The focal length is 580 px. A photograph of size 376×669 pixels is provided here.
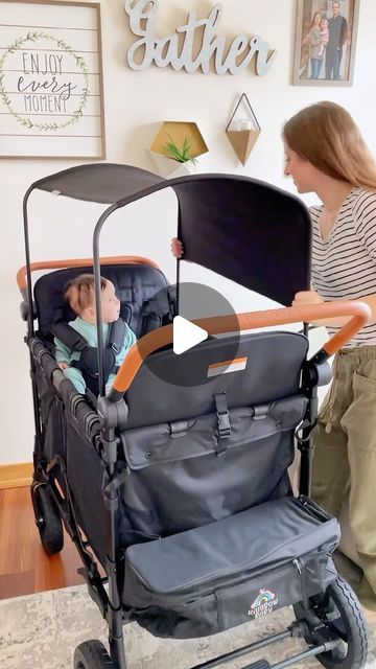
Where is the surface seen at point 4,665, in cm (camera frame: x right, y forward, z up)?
(-49, 153, -88)

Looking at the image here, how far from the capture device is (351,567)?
68.6 inches

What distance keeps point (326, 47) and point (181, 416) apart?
175 centimetres

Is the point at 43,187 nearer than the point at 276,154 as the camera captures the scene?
Yes

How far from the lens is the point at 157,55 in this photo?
2072mm

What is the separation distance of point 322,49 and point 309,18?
0.12 meters

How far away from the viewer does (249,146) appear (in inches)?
86.8

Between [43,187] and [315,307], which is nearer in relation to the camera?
[315,307]

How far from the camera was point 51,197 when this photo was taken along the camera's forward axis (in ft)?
7.06

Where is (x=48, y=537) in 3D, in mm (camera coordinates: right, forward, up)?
(-470, 1946, -685)

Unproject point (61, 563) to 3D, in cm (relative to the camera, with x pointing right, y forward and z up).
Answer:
(-43, 196, -78)

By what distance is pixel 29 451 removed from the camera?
2.40 meters

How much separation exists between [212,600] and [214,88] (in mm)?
1796

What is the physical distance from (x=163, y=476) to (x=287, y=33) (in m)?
1.81

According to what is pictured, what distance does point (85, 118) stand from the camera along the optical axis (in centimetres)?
210

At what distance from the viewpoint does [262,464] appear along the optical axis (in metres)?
1.34

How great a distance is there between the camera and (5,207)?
6.95 ft

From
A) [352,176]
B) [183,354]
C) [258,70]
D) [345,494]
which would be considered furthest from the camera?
[258,70]

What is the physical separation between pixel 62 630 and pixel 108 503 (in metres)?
0.74

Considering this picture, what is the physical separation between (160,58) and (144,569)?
5.70 feet

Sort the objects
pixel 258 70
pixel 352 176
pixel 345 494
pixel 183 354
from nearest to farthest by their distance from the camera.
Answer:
pixel 183 354 < pixel 352 176 < pixel 345 494 < pixel 258 70

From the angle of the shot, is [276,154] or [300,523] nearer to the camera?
[300,523]

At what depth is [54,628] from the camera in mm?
1660
